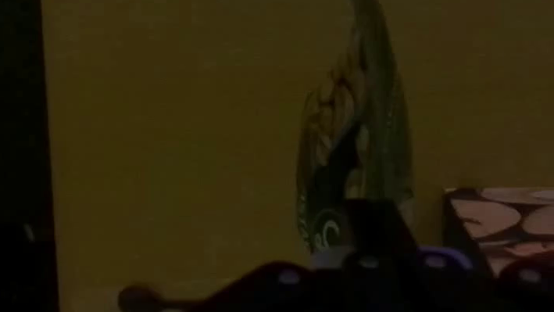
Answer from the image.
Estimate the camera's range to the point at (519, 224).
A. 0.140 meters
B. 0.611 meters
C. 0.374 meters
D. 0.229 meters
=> C
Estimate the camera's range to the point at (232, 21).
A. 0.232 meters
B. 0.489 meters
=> B
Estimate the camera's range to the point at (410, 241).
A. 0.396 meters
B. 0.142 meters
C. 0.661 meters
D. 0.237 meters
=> B
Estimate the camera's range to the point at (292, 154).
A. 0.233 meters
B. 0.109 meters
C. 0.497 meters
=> C
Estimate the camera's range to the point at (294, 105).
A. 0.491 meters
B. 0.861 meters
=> A
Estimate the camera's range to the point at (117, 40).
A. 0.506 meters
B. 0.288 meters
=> A
